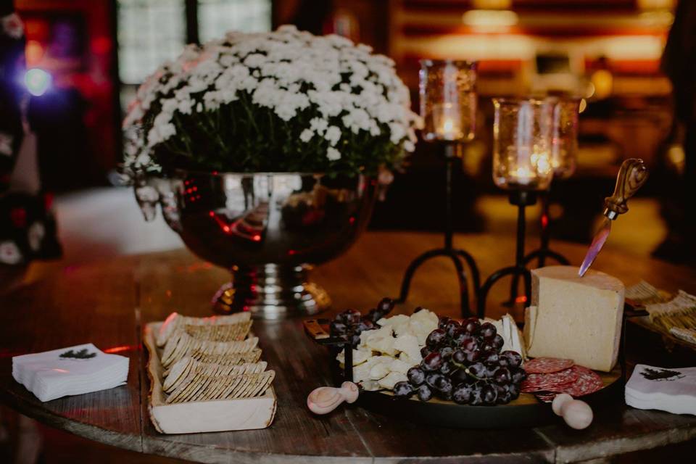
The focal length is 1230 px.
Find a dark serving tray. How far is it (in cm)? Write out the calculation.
Pixel: (454, 410)
Endpoints: (334, 378), (621, 399)
Size in the image = sqrt((621 - 334)**2 + (399 - 378)**2) = 288 px
Physical size ~ 33.8 cm
Depth = focal length * physical size / size in the image = 1230 * 33.8 / 288 = 144.4 cm
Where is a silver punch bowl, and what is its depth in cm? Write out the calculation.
Pixel: (263, 231)
Endpoints: (141, 207), (350, 244)
Size in the image = sqrt((350 - 141)**2 + (244 - 207)**2) = 212 px
Physical size ~ 33.0 cm
Depth = focal length * physical size / size in the image = 1230 * 33.0 / 212 = 191.5 cm
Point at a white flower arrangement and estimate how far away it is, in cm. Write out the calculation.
Pixel: (271, 108)
Endpoints: (127, 112), (408, 104)
Size in the image = sqrt((408 - 127)**2 + (112 - 104)**2) = 281 px
Physical size ~ 43.2 cm
Depth = focal length * physical size / size in the image = 1230 * 43.2 / 281 = 189.1 cm
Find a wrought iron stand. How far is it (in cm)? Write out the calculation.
Pixel: (448, 246)
Endpoints: (449, 142), (462, 316)
Size in the image = sqrt((462 - 449)**2 + (316 - 142)**2) = 174 px
Physical size ~ 28.8 cm
Depth = focal length * physical size / size in the image = 1230 * 28.8 / 174 = 203.6 cm
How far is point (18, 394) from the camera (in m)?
1.548
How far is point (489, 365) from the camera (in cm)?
143.7
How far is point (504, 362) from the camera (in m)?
1.442
